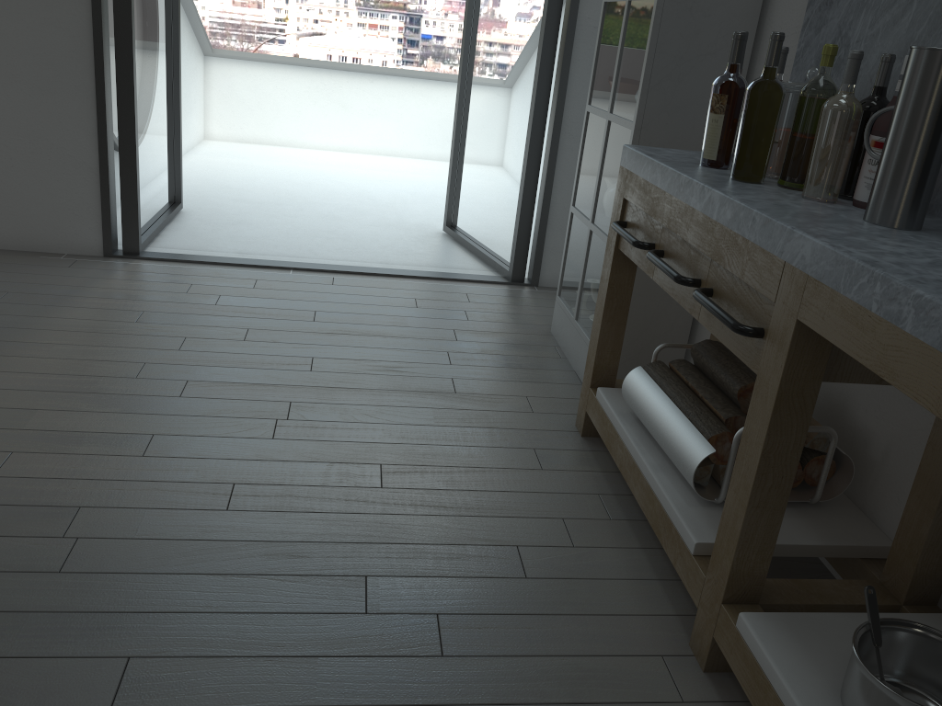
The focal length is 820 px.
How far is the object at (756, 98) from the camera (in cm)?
196.9
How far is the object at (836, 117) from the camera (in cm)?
180.7
